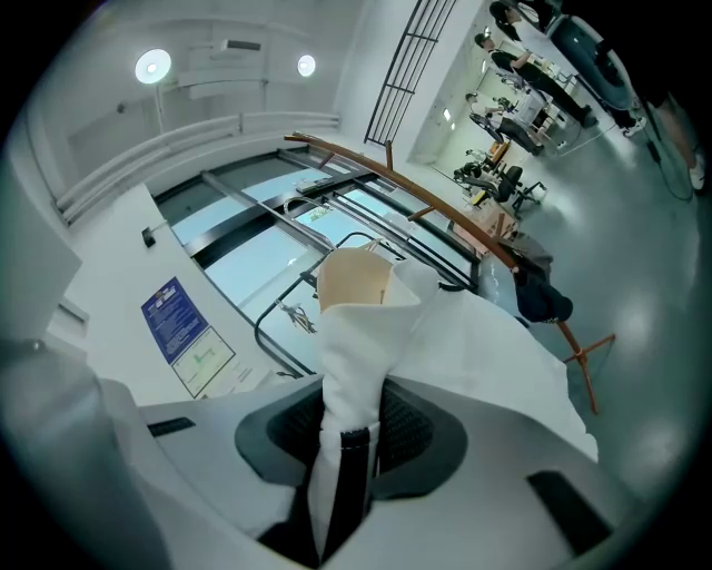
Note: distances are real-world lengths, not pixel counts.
**What's the straight distance from pixel column 280, row 243 over to pixel column 397, row 159? Roughly is fine.**
Around 3.9 meters

**Which is the closer of the two, pixel column 415, row 138 or pixel column 397, row 159?**
Pixel column 415, row 138

**Pixel column 303, row 137 to pixel column 344, row 138, how far? Roughly is fine.**
Around 4.6 meters

**depth check: pixel column 303, row 137 vs pixel column 240, row 387, which is farther**
Pixel column 240, row 387

**How far away does pixel column 280, row 243 sit from the point where this was shot? Roughly is fine.**
Around 1.6 meters

**Find the distance between pixel column 344, row 138 and the camera. Roughly is fine.**
Around 3.5 meters

**Now find how far pixel column 240, row 387 is from pixel column 415, row 138. Roughly is fine.**
Around 5.0 meters

